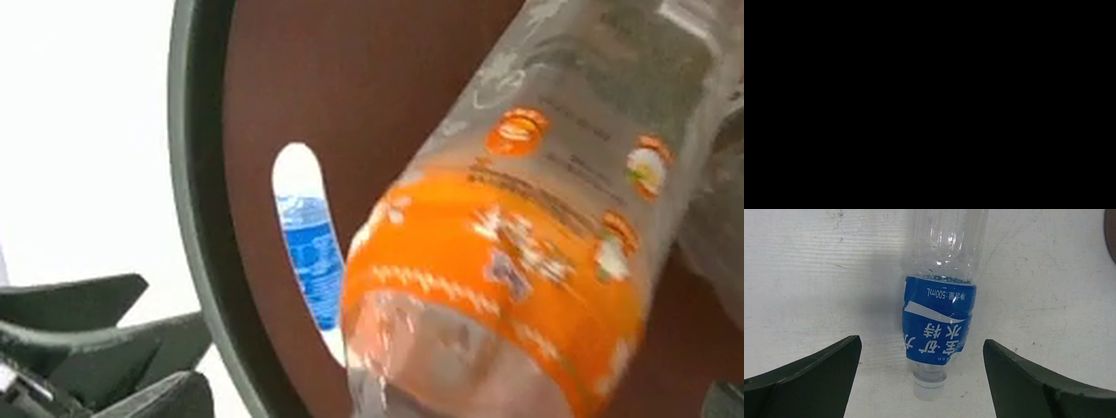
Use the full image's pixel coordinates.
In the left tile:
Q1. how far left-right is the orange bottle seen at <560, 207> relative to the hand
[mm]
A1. right: 22

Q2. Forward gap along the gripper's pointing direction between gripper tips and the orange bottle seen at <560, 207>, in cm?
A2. 4.8

